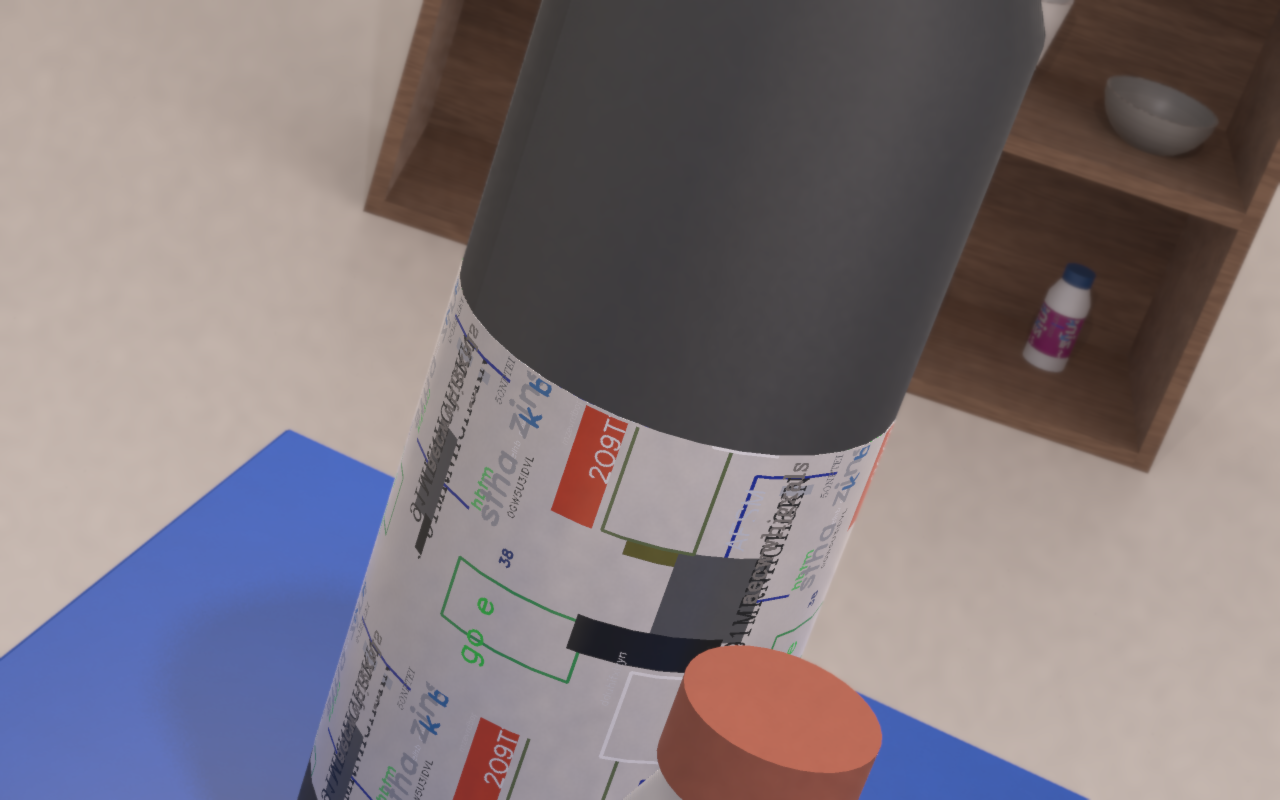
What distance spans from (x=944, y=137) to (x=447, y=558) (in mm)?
123

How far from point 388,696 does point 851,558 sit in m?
1.706

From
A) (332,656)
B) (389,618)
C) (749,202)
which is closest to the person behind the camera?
(749,202)

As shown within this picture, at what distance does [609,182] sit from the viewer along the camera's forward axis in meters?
0.464

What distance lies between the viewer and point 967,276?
8.895 feet

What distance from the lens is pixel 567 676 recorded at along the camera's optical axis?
0.501 meters

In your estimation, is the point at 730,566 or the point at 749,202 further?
the point at 730,566

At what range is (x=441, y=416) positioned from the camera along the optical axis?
0.505 metres

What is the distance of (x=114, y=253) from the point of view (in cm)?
228.8

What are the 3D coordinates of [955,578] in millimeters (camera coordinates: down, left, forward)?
(148, -261, 2238)

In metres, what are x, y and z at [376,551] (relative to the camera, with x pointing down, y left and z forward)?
(0.030, 0.052, 0.533)

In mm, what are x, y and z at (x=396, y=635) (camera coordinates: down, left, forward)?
(45, 47, 519)

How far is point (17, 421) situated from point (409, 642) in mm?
1546

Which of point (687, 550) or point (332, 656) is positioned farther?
point (332, 656)

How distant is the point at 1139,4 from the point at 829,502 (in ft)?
7.078

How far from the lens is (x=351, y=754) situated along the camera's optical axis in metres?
0.534

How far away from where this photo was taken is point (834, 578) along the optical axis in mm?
2175

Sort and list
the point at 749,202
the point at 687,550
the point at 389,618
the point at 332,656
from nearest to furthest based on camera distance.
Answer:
1. the point at 749,202
2. the point at 687,550
3. the point at 389,618
4. the point at 332,656

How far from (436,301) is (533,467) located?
1917mm

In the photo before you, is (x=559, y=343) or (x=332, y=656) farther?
(x=332, y=656)

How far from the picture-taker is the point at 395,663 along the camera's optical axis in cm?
52.0

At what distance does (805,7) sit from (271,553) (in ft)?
0.989

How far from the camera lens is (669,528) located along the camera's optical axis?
19.12 inches
